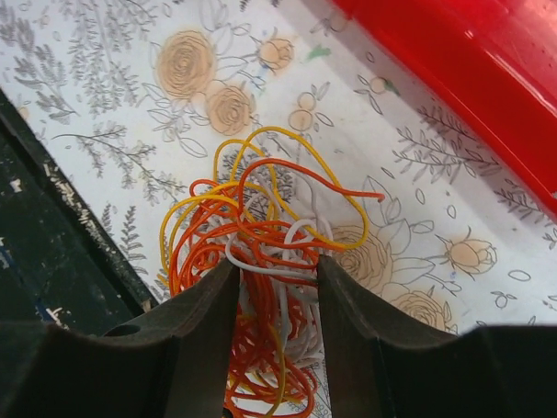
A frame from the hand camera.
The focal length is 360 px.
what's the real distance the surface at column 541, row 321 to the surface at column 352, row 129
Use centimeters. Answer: Approximately 12.1 cm.
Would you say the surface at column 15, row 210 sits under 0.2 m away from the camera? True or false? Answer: False
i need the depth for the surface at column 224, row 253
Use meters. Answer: It's roughly 0.153 m from the lens.
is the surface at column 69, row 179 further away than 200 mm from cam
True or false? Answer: True
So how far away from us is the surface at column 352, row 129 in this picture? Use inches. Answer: 7.1 in, roughly.
